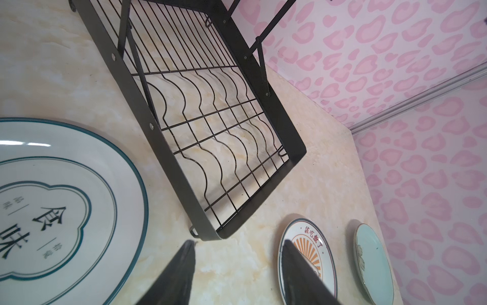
**would 8 in of forward travel leave the gripper short of the white floral plate near (73, 196)
Answer in JSON.**
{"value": false}

**Which way is the white floral plate near (73, 196) from the fingertips, left or right, and how far? In inches, please. A rough figure will do. Answer in JSON. Count right as positive.**
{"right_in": -7}

